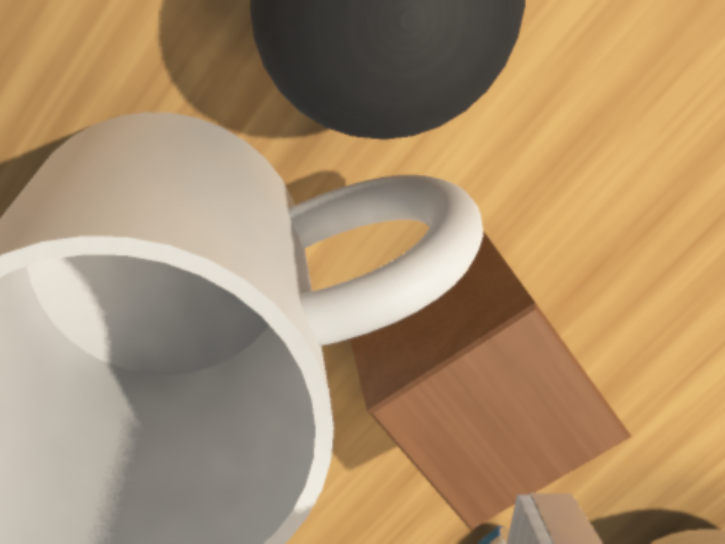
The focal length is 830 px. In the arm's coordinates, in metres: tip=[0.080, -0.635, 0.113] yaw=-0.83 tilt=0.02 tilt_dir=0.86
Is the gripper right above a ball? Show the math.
Ball: at (384, 59)
Spot straight below the gripper: (197, 276)
Gap right in the image ≈ 0.035 m
Gap up in the image ≈ 0.065 m
Image right, in the arm's axes = (cos(yaw), sin(yaw)) = (cos(-0.83), sin(-0.83)) = (0.675, -0.738)
Image up, in the arm's axes = (-sin(yaw), cos(yaw)) = (0.738, 0.675)
Move = gap right · image right + gap up · image up = 0.035 · (0.675, -0.738) + 0.065 · (0.738, 0.675) = (0.072, 0.018) m
Target = tip + move = (0.080, -0.635) + (0.072, 0.018) = (0.152, -0.617) m
Length of the move = √(0.072² + 0.018²) = 0.074 m
Lined up (within 0.02 m)? 0.074 ≥ 0.02, so no
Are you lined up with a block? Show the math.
Block: at (484, 393)
Spot straight below the gripper: (197, 276)
Gap right in the image ≈ 0.066 m
Gap up in the image ≈ -0.009 m
Image right, in the arm's axes = (cos(yaw), sin(yaw)) = (cos(-0.83), sin(-0.83)) = (0.675, -0.738)
Image up, in the arm's axes = (-sin(yaw), cos(yaw)) = (0.738, 0.675)
Move = gap right · image right + gap up · image up = 0.066 · (0.675, -0.738) + (-0.009) · (0.738, 0.675) = (0.038, -0.055) m
Target = tip + move = (0.080, -0.635) + (0.038, -0.055) = (0.118, -0.690) m
Length of the move = √(0.038² + (-0.055)²) = 0.067 m
Lined up (within 0.02 m)? 0.067 ≥ 0.02, so no
